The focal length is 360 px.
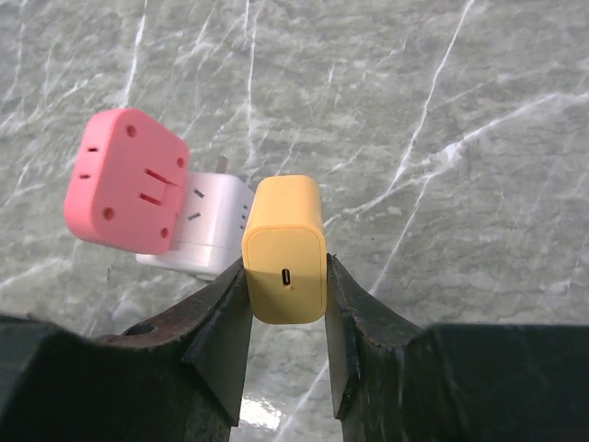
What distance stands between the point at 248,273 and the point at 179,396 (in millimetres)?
60

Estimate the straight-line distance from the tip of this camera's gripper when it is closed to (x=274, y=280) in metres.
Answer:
0.026

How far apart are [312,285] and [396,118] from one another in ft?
0.573

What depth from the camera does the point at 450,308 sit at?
221mm

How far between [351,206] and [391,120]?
7.0cm

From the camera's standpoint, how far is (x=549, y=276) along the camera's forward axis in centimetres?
21.6

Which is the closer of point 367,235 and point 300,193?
point 300,193

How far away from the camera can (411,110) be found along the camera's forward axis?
256 millimetres

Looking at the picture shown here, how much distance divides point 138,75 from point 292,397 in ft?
0.926

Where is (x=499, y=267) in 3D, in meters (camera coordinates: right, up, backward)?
(0.122, -0.030, -0.222)

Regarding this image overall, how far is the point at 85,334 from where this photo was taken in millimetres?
260

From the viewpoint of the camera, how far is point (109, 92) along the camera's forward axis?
30.9 cm

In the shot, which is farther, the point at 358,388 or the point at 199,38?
the point at 199,38

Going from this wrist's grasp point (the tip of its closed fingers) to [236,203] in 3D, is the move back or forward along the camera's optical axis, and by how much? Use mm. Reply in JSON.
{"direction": "forward", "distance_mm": 59}

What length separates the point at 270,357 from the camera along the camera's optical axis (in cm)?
23.3

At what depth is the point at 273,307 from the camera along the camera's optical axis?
0.426 ft

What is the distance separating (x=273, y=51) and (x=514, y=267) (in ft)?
0.771

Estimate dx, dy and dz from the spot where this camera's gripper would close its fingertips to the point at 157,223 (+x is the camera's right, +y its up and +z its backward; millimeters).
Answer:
(-67, 16, -33)

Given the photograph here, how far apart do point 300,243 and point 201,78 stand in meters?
0.232

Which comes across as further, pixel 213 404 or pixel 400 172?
pixel 400 172

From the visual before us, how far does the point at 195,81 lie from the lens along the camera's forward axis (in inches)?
11.65

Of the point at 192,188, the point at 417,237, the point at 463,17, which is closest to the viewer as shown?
the point at 192,188

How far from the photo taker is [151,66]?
0.308 m

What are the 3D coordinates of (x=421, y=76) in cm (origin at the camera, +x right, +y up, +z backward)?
(8.7, 10.3, -26.1)

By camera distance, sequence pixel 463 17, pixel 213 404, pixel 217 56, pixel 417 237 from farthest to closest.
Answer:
pixel 217 56 → pixel 463 17 → pixel 417 237 → pixel 213 404

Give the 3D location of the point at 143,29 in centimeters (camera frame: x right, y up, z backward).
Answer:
(-14.1, 17.0, -32.0)

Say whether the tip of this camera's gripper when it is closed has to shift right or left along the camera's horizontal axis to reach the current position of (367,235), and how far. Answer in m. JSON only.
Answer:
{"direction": "right", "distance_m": 0.049}
